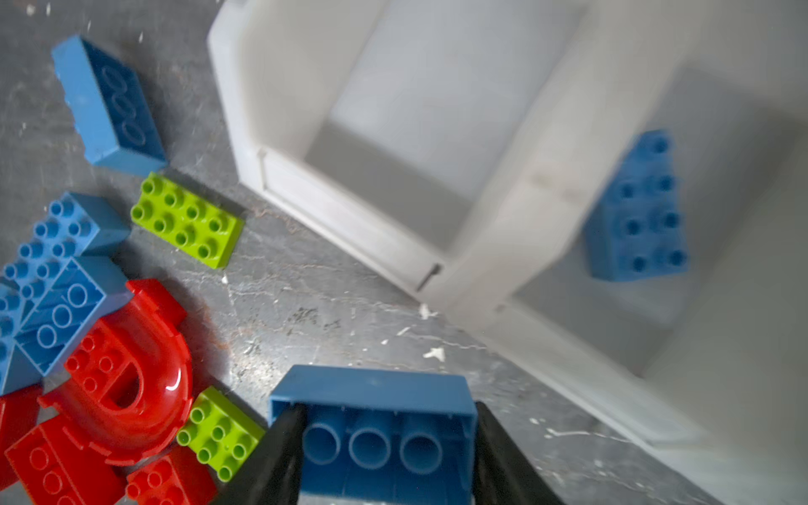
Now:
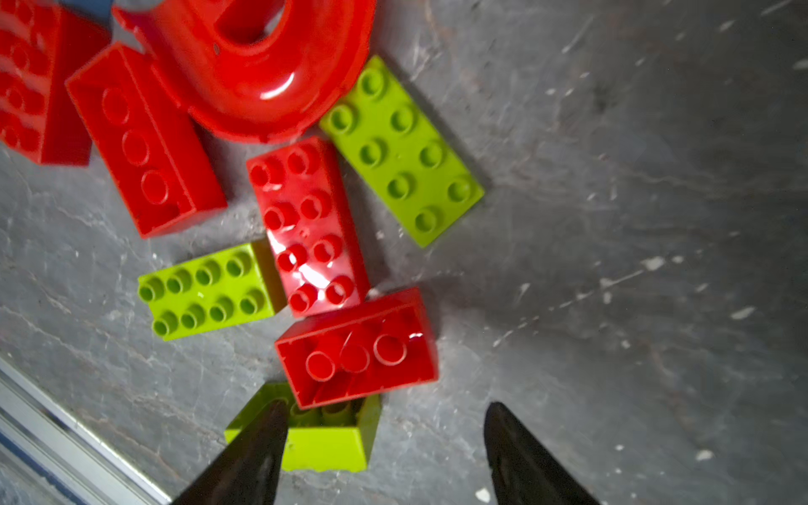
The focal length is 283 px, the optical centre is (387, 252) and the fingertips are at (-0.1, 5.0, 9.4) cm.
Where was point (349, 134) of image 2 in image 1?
[191, 444]
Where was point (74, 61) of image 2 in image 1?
[12, 438]
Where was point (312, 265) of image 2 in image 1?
out of view
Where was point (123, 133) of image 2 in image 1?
[44, 476]
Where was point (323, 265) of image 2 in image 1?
out of view
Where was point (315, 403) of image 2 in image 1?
out of view
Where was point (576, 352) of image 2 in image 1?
out of view
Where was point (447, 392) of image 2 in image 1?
out of view
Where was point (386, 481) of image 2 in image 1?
out of view
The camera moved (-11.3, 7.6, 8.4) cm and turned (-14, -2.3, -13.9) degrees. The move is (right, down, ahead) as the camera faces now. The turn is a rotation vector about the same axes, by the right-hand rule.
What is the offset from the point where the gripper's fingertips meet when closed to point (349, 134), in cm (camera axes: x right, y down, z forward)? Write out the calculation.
Match in image 1: (191, 444)
Lens distortion: small, but non-square pixels can throw off triangulation
Depth ≈ 11.3 cm
Right of the camera ≈ -1.5 cm
Down from the camera ≈ -4.4 cm
From the fingertips = (right, down, depth) − fingertips = (-1.5, -4.4, 11.3) − (-0.1, 5.0, 9.4) = (-1.4, -9.4, 1.9) cm
Would the fingertips close on that exact spot? no
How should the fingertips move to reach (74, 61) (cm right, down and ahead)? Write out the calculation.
Match in image 1: (12, 438)
Lens distortion: small, but non-square pixels can throw off triangulation
Depth ≈ 12.4 cm
Right of the camera ≈ -13.7 cm
Down from the camera ≈ -7.9 cm
From the fingertips = (right, down, depth) − fingertips = (-13.7, -7.9, 12.4) − (-0.1, 5.0, 9.4) = (-13.6, -12.9, 3.0) cm
Would the fingertips close on that exact spot? no
